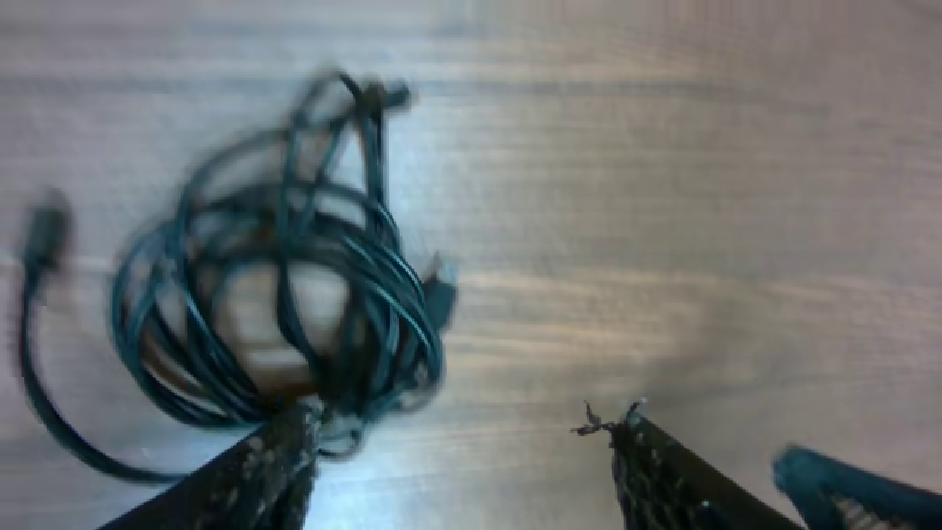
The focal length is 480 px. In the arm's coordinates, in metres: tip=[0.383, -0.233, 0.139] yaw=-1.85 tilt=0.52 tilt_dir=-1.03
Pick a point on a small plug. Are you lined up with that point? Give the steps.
Small plug: at (50, 220)
Where the gripper would land: (364, 317)
Error right in the image ~ -0.118 m
Error up in the image ~ 0.042 m
Image right, in the arm's axes = (cos(yaw), sin(yaw)) = (cos(-1.85), sin(-1.85)) = (-0.276, -0.961)
Image up, in the arm's axes = (-sin(yaw), cos(yaw)) = (0.961, -0.276)
Move = error right * image right + error up * image up = -0.118 * (-0.276, -0.961) + 0.042 * (0.961, -0.276) = (0.073, 0.102) m
New position = tip + move = (0.383, -0.233) + (0.073, 0.102) = (0.456, -0.131) m
Length of the move = sqrt(0.073**2 + 0.102**2) = 0.125 m
Lined up (within 0.02 m)? 0.125 >= 0.02, so no
